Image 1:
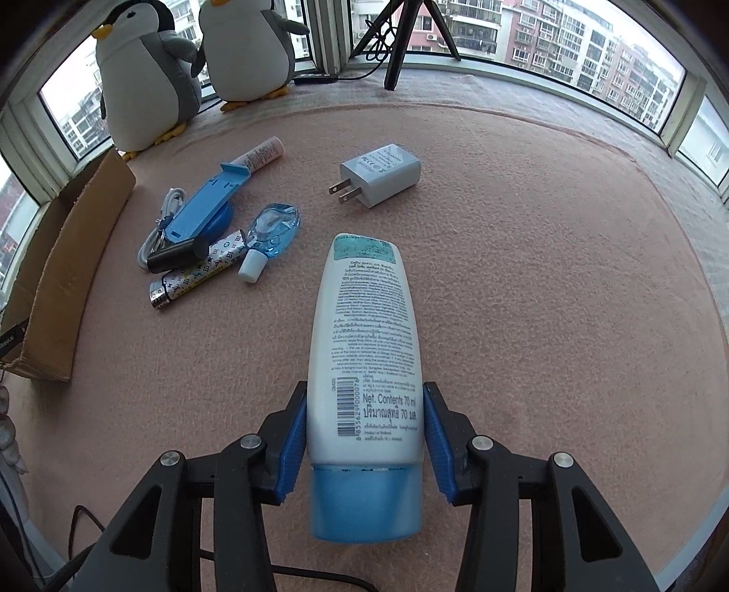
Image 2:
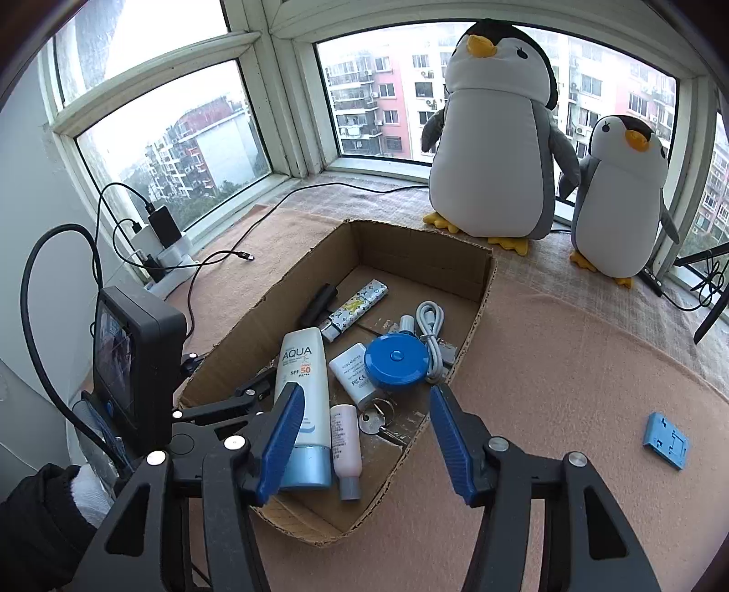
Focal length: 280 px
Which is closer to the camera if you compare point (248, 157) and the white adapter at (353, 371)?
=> the white adapter at (353, 371)
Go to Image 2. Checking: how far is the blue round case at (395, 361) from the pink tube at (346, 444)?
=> 7.0 centimeters
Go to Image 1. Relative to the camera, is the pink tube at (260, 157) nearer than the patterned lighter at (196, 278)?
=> no
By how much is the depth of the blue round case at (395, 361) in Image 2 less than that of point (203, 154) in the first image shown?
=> 3.3 centimeters
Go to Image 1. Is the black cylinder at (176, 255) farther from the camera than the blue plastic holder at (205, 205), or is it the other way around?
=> the blue plastic holder
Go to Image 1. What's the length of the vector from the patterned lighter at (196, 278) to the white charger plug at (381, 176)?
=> 13.7 centimeters
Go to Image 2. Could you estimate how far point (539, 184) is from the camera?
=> 25.7 centimeters
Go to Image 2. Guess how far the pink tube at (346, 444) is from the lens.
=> 18.2 centimeters
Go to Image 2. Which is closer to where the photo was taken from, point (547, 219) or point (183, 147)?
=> point (547, 219)
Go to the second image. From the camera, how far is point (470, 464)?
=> 6.9 centimeters
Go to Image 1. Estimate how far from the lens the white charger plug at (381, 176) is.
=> 16.5 centimeters
